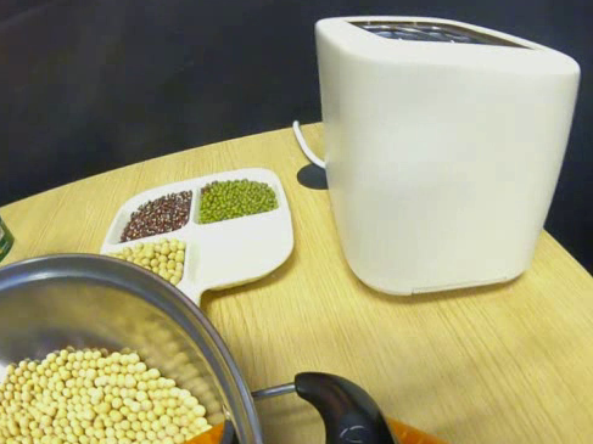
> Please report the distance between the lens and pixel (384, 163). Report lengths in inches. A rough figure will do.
6 inches
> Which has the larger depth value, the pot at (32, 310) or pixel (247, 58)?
pixel (247, 58)
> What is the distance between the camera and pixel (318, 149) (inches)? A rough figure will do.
16 inches
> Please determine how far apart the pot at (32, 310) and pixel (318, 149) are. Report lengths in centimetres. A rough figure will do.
31 centimetres
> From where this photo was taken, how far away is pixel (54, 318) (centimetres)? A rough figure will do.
19 centimetres
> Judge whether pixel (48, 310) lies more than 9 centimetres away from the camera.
yes
